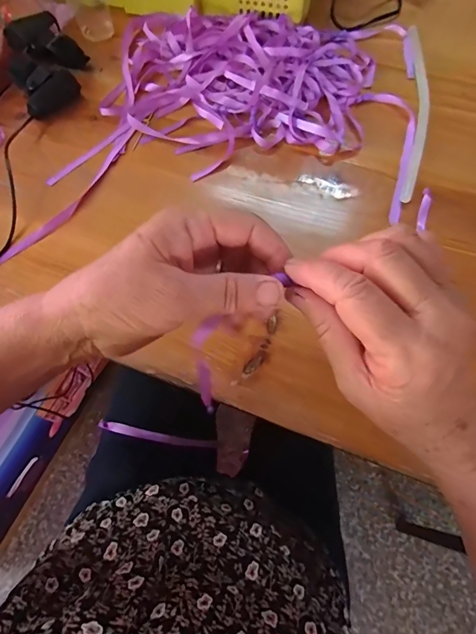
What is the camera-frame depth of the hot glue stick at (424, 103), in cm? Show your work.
Edges: (413, 25), (409, 202)
Real size across the line of sight ≈ 21.4 cm
Size in the image = √((413 − 409)² + (202 − 25)²) = 177 px
Focal length ≈ 390 px
Depth = focal length × real size ÷ size in the image = 390 × 21.4 ÷ 177 = 47.2 cm
